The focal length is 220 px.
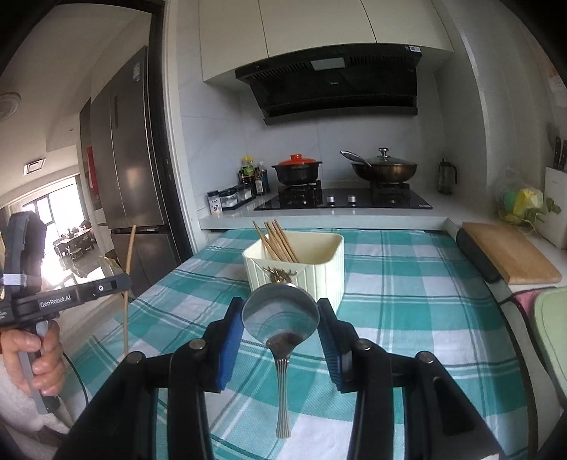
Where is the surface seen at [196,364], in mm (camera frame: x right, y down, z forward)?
(-30, 44, 67)

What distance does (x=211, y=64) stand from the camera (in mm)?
807

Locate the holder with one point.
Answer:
(319,272)

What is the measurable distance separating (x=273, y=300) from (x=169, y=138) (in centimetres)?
93.2

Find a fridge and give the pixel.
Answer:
[138, 159]

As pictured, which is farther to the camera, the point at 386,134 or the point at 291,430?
the point at 386,134

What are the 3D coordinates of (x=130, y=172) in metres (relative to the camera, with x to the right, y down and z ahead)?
(-0.823, -0.403, 0.955)

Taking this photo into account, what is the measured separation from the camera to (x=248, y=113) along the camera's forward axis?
4.049 feet

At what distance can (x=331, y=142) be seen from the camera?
1.15 meters

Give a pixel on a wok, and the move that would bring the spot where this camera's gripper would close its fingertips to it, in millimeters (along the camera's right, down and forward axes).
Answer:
(385, 168), offset (424, -343, 638)

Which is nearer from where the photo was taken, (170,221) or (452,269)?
(452,269)

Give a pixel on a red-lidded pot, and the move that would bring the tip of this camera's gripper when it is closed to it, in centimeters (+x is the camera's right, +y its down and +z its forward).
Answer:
[298, 170], offset (8.5, -38.0, 83.7)

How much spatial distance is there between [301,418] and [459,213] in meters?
0.81

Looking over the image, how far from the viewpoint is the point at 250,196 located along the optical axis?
120.0 cm

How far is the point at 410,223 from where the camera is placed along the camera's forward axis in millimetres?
646

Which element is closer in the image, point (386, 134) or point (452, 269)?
point (452, 269)

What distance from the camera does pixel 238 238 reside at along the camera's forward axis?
2.689 ft

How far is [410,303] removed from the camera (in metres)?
0.36

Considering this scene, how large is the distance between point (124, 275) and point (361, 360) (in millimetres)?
231

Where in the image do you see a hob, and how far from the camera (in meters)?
[340,202], 0.882 meters

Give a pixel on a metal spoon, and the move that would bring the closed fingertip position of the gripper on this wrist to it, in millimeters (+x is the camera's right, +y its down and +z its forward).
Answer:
(280,315), offset (-1, 4, -8)

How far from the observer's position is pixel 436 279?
1.308ft

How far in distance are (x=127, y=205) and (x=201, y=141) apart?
62.3cm
